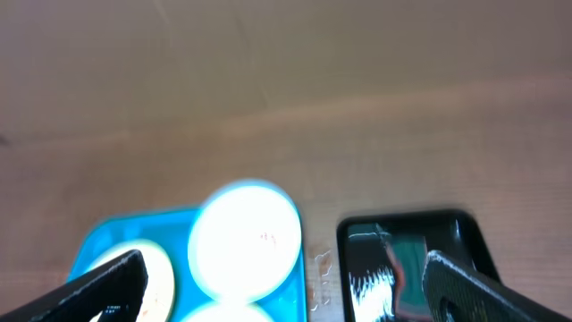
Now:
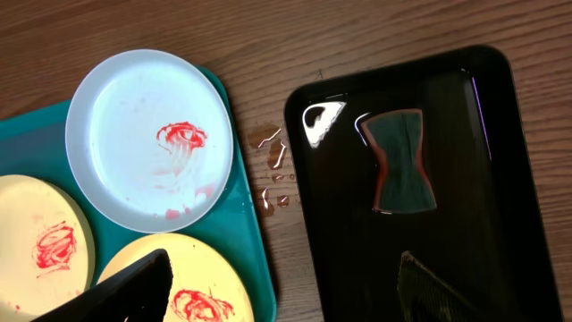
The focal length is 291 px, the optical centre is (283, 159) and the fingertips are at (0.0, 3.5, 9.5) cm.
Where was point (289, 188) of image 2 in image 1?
[331, 291]
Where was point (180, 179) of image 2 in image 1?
[259, 266]
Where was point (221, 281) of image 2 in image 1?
out of view
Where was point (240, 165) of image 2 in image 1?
[300, 268]
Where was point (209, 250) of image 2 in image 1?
out of view
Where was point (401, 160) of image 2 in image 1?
[412, 274]
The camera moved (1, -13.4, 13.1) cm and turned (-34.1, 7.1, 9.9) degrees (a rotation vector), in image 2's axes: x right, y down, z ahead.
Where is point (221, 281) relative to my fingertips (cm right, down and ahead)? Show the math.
Same point in image 1: out of view, so can't triangulate
Estimated depth ≈ 29.9 cm
Right of the camera = (x − centre x) × depth / focal length = (221 − 283) × 29.9 / 291 = -6.4 cm
Down from the camera = (y − centre y) × depth / focal length = (281 − 159) × 29.9 / 291 = 12.5 cm
From the fingertips = (right, down, depth) − fingertips = (-6.4, 12.5, 29.9) − (0.0, 3.5, 9.5) = (-6.4, 9.0, 20.4) cm
Between the fingers? no
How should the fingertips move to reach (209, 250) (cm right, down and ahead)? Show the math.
Same point in image 1: out of view, so can't triangulate
Estimated depth ≈ 29.7 cm
Right of the camera = (x − centre x) × depth / focal length = (209 − 283) × 29.7 / 291 = -7.6 cm
Down from the camera = (y − centre y) × depth / focal length = (250 − 159) × 29.7 / 291 = 9.3 cm
From the fingertips = (right, down, depth) − fingertips = (-7.6, 9.3, 29.7) − (0.0, 3.5, 9.5) = (-7.6, 5.8, 20.2) cm
Between the fingers? no
